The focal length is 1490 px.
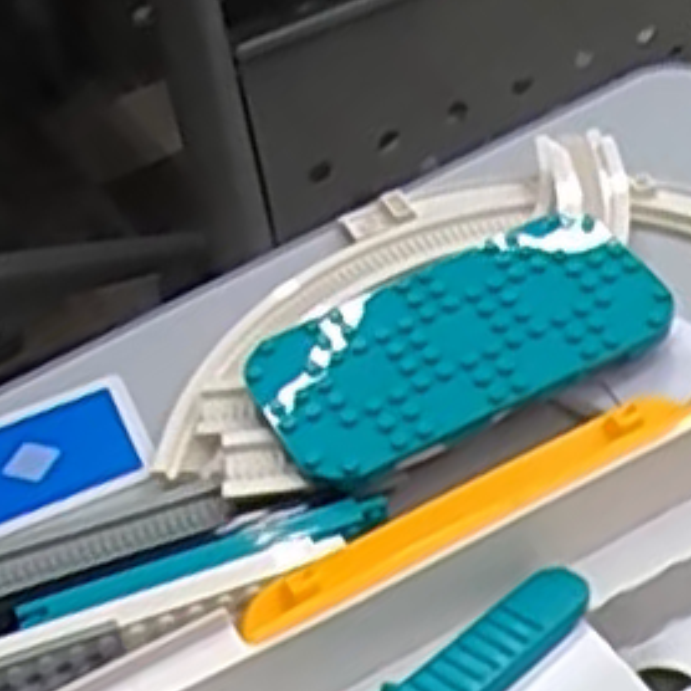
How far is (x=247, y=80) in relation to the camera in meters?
1.162

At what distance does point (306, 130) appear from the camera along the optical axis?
123.6cm

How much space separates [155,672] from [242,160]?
0.992m

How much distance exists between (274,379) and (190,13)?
2.243 feet

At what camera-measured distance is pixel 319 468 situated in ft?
1.391

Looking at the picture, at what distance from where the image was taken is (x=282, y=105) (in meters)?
1.205

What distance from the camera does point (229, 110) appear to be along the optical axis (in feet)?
3.939

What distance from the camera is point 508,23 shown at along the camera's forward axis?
1257 mm

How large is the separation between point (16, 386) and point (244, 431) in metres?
0.099

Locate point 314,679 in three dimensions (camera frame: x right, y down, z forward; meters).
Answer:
(-0.006, 0.069, 0.311)

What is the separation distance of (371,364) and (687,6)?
0.994 metres

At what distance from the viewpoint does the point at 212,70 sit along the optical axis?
45.32 inches

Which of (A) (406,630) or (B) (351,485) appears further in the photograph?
(B) (351,485)

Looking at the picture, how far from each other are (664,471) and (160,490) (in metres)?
0.169

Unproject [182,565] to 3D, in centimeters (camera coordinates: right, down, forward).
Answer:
(-4.4, 5.9, 40.5)

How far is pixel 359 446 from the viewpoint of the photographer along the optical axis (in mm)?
428

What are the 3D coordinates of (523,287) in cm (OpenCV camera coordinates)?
(5.5, -1.8, 46.1)

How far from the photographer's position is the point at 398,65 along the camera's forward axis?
1.234m

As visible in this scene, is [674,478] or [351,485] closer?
[674,478]

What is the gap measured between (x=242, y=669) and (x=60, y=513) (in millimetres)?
164
